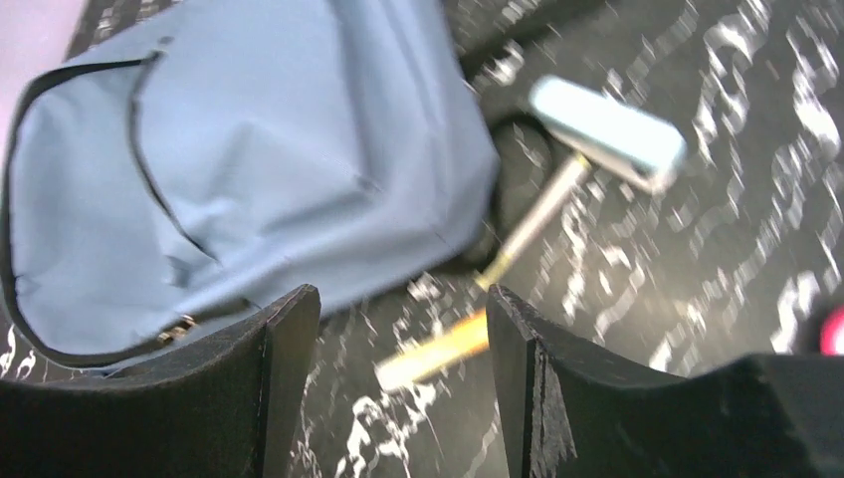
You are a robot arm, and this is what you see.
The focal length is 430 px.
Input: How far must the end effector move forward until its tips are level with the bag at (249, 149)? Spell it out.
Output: Thirteen centimetres.
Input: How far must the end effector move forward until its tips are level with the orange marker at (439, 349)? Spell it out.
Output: Seven centimetres.
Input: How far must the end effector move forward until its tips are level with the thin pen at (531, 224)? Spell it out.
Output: Fourteen centimetres.
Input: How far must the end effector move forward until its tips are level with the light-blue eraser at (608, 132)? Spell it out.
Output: Fifteen centimetres.
